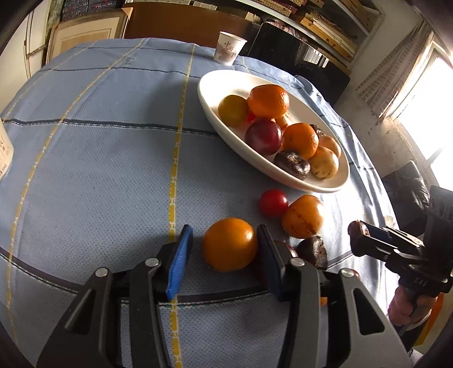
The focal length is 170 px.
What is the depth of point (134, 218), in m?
0.117
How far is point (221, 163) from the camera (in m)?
0.175
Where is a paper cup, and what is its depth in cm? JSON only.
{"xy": [230, 45], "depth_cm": 31.5}
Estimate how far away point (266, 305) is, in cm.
11.4
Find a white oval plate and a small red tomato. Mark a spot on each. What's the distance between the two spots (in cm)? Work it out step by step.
White oval plate: pixel (216, 85), depth ≈ 22.2 cm
Small red tomato: pixel (272, 203), depth ≈ 14.6 cm
Offset across the image ≈ 17.1 cm
Depth offset = 22.2 - 14.6 = 7.6 cm
Total distance = √(offset across the image² + depth offset²) = √(17.1² + 7.6²) = 18.7 cm
